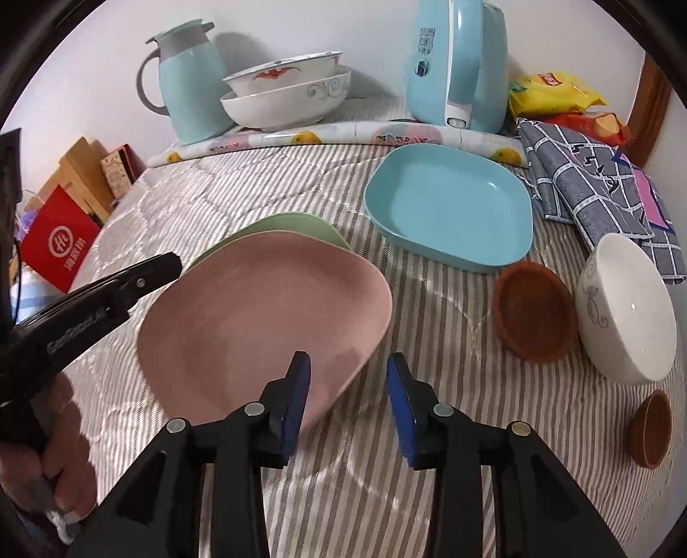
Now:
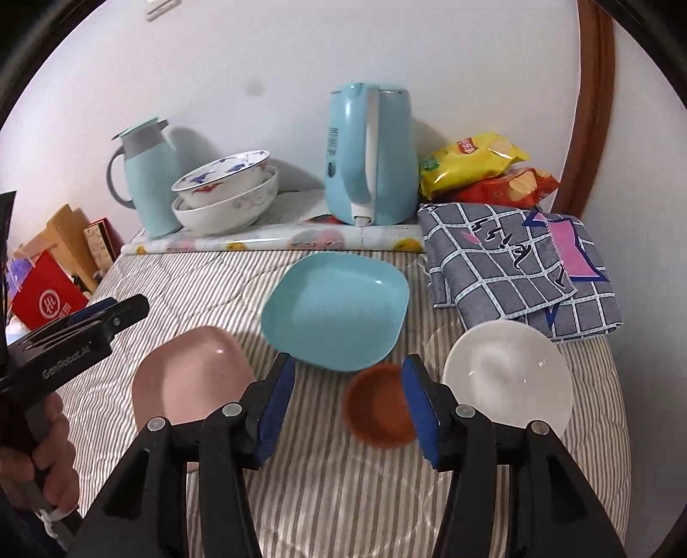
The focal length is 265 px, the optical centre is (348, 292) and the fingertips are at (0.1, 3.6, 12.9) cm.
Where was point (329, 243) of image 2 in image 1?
[425, 139]
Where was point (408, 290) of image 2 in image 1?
[528, 191]
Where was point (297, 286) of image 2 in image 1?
[400, 173]
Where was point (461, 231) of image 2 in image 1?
[564, 149]
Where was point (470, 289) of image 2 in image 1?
[589, 201]
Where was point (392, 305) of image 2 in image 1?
[512, 207]
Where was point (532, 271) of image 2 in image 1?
[621, 204]
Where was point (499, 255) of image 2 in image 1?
[596, 181]
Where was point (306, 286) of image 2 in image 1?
[410, 174]
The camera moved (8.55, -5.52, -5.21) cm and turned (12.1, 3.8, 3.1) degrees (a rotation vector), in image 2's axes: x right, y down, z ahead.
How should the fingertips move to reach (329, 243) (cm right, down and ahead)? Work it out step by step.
Same point in image 1: (425, 139)
Lens distortion: too large to triangulate
Depth ≈ 34.5 cm
Right of the camera = (x − centre x) × depth / focal length = (329 − 348) × 34.5 / 265 = -2.5 cm
Down from the camera = (y − centre y) × depth / focal length = (243 − 292) × 34.5 / 265 = -6.4 cm
From the fingertips = (right, down, depth) − fingertips = (-2.5, -6.4, 34.5) − (0.1, 3.6, 12.9) = (-2.6, -10.0, 21.6) cm
Between the fingers? no
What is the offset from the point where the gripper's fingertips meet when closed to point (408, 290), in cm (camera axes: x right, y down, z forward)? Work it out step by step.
Same point in image 1: (528, 191)
Lens distortion: too large to triangulate
Depth ≈ 26.8 cm
Right of the camera = (x − centre x) × depth / focal length = (408 − 348) × 26.8 / 265 = 6.1 cm
Down from the camera = (y − centre y) × depth / focal length = (290 − 292) × 26.8 / 265 = -0.2 cm
From the fingertips = (right, down, depth) − fingertips = (6.1, -0.2, 26.8) − (0.1, 3.6, 12.9) = (6.0, -3.8, 13.9) cm
Between the fingers? no
